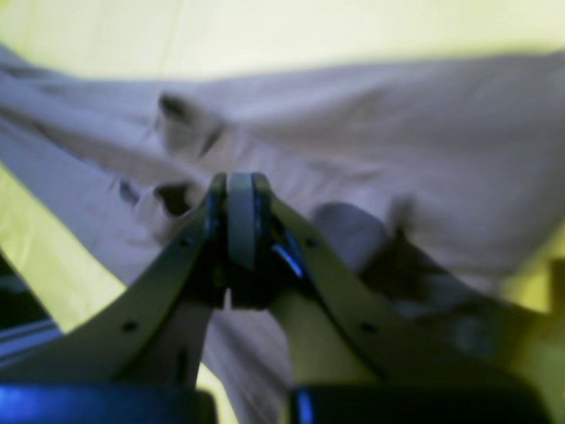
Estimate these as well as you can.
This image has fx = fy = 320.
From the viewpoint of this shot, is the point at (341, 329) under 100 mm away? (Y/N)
Y.
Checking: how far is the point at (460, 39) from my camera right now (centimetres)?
16.9 cm.
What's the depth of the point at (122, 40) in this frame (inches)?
10.7 in.
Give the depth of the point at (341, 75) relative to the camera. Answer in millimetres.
191 mm.
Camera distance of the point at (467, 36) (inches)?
6.6 in.
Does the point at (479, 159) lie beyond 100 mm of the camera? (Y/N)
Y.
